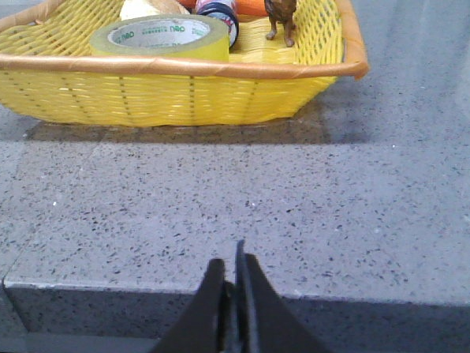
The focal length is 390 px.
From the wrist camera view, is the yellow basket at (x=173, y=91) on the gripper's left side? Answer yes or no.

yes

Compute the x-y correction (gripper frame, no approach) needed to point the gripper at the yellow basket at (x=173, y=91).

left: 0.041 meters; up: 0.035 meters

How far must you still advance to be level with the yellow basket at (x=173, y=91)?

0.172 meters

